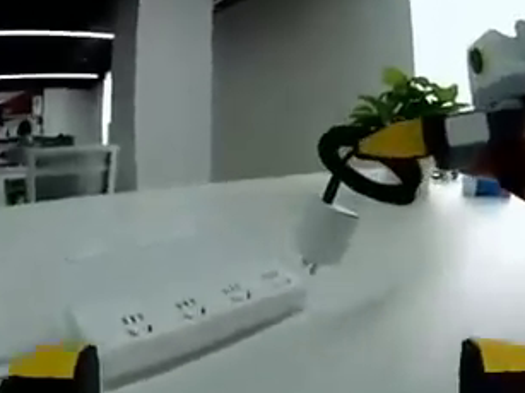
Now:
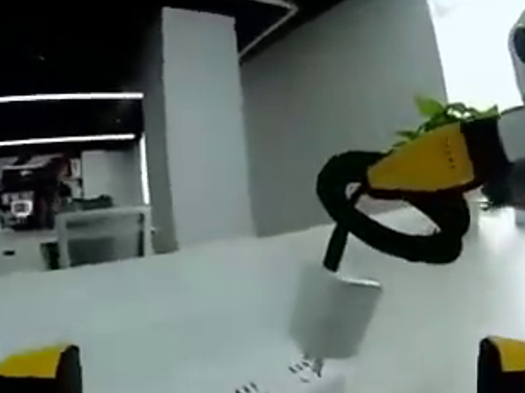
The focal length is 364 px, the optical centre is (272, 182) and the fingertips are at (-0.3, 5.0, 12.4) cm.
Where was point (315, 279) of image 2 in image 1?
[315, 209]
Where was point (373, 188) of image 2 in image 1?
[361, 153]
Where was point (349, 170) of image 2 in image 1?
[341, 137]
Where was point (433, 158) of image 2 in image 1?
[402, 137]
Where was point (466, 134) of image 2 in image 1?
[423, 124]
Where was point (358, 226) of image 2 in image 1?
[348, 176]
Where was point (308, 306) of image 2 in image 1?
[311, 226]
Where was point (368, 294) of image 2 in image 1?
[350, 221]
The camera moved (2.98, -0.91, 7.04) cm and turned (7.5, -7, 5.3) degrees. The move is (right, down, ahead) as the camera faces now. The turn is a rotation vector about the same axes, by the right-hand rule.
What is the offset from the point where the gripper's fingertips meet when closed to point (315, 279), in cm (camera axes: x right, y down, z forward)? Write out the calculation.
In image 1: (315, 209)
Lens distortion: too large to triangulate
Depth by eye ≈ 19.4 cm
Right of the camera ≈ 2.4 cm
Down from the camera ≈ 5.3 cm
Offset = (right, down, depth) - fingertips = (2.4, 5.3, 19.4) - (-0.3, 5.0, 12.4) = (2.7, 0.3, 7.0) cm
Would closing now pinch that exact spot? no
